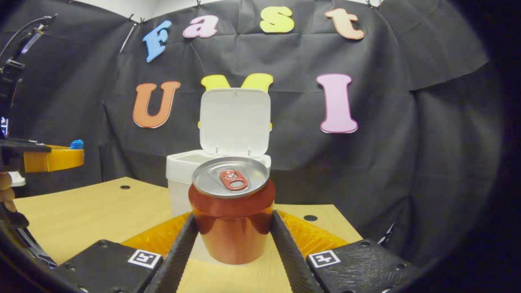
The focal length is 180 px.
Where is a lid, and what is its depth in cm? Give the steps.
Location: (235, 110)
Edge pixels: (199, 120), (269, 123)
Span in the image = √((269 − 199)² + (123 − 120)²) = 70 px
Real span ≈ 19.1 cm
Depth = focal length × real span ÷ span in the image = 180 × 19.1 ÷ 70 = 49.1 cm
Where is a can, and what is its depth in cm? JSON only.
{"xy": [232, 192], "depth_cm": 10.2}
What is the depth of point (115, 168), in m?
0.966
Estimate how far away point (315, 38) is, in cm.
70.4
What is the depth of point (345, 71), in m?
0.642
